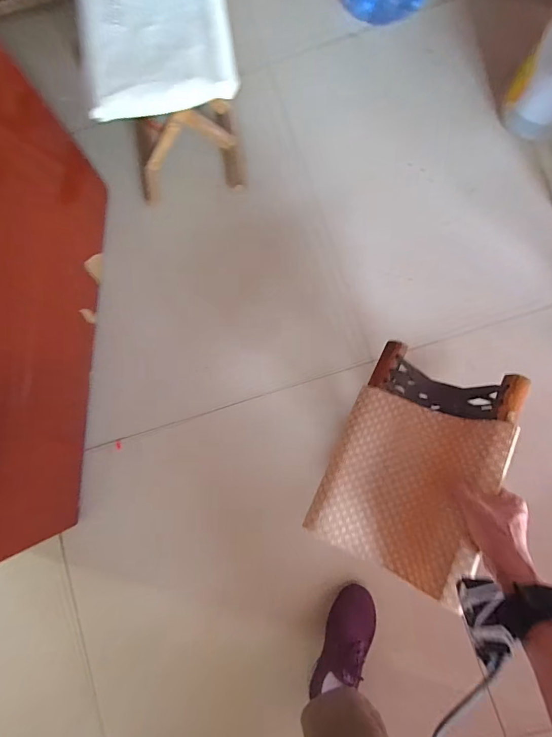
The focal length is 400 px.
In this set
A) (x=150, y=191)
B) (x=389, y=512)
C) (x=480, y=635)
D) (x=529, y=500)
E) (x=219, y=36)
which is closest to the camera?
(x=480, y=635)

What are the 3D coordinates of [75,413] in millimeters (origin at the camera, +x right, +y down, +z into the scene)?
(-427, 95, 811)

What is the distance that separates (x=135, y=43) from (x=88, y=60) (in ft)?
0.272

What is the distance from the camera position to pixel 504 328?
923 mm

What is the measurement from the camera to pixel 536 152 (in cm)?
90.7

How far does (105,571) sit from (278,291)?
703mm

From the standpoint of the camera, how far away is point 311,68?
98.8cm

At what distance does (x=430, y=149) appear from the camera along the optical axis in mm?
934

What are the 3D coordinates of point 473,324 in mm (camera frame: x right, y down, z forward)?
(439, -98, 936)

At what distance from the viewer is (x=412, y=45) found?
0.974m

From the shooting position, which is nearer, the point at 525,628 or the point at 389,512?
the point at 525,628

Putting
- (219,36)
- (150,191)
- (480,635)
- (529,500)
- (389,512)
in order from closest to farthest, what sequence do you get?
(480,635) → (389,512) → (219,36) → (150,191) → (529,500)

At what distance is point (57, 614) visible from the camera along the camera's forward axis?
2.697 ft

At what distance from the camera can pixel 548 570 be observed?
1.411 m

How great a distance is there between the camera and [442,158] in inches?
36.65

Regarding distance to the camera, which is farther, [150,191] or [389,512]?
[150,191]

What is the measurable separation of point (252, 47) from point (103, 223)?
21.61 inches

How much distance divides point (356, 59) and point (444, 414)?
904 mm

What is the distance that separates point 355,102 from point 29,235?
80.1cm

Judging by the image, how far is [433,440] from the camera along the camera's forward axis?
0.599 meters

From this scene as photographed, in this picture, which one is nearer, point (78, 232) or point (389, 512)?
point (389, 512)

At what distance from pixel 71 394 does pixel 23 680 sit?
24.30 inches

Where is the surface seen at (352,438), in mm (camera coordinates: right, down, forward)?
(112, 106, 609)
